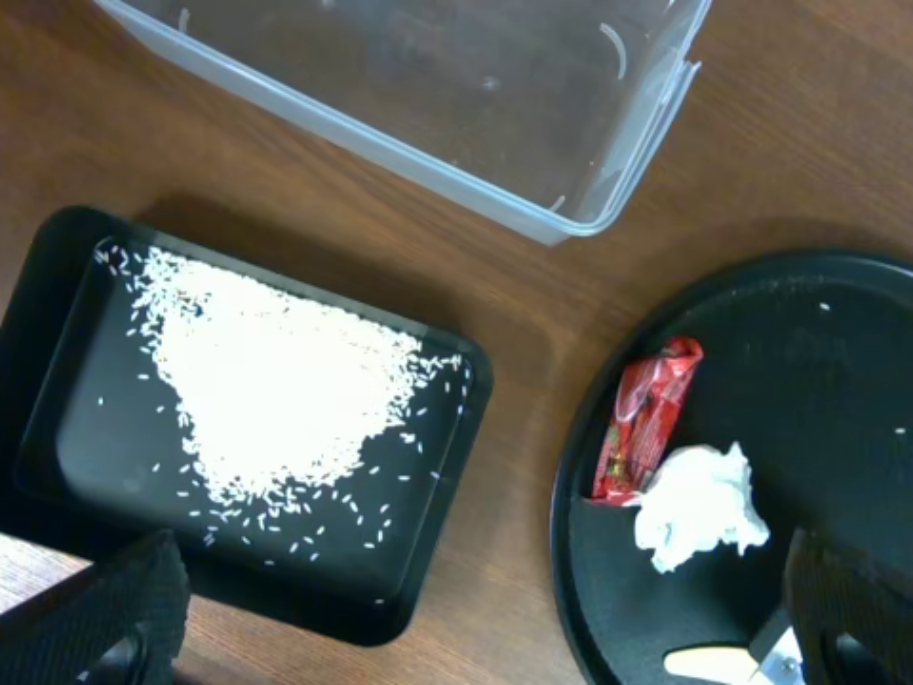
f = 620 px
### Is moving left what the white napkin at pixel x=699, y=514 must do to come in line with the stationary gripper?
Yes.

### To sit in the horizontal centre of the image, should the black tray at pixel x=52, y=482 move right or left?
Right.

### If the red snack wrapper at pixel x=655, y=381 marks the destination, how far should the white napkin at pixel x=699, y=514 travel left/right, up/down and forward/back as the camera sees it?
2.7 centimeters left, 8.0 centimeters up and 0.1 centimeters back.

